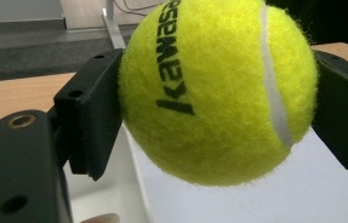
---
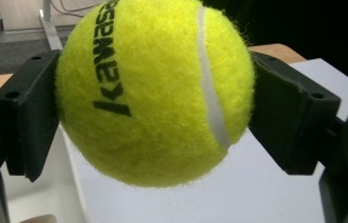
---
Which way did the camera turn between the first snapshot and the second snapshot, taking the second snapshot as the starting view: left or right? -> Left.
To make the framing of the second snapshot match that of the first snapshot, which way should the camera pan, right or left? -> Left.
